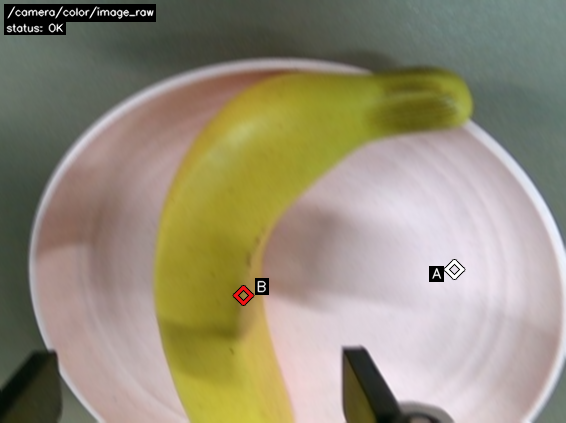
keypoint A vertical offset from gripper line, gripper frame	Up: 27 mm.
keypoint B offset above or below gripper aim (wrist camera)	Up: 23 mm.
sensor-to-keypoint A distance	176 mm.
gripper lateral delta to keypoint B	Right: 14 mm.
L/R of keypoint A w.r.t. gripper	Right.
